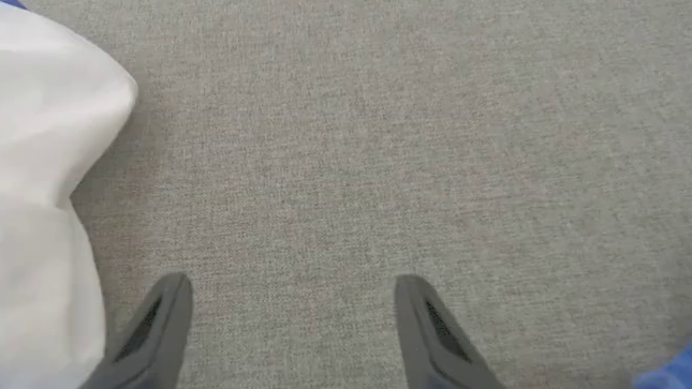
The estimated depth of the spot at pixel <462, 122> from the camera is 204 millimeters.
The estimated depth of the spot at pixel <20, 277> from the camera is 132 millimeters.
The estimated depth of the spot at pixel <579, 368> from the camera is 150 millimeters.
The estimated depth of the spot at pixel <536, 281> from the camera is 165 millimeters.
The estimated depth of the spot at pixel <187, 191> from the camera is 187 millimeters.
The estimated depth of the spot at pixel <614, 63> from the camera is 224 millimeters.
